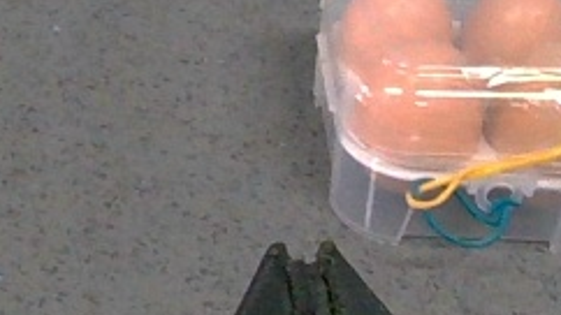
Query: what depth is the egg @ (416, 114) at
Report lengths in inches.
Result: 11.4 in or so.
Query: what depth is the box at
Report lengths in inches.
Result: 11.4 in or so.
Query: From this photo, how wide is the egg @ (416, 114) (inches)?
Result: That'd be about 1.6 in.
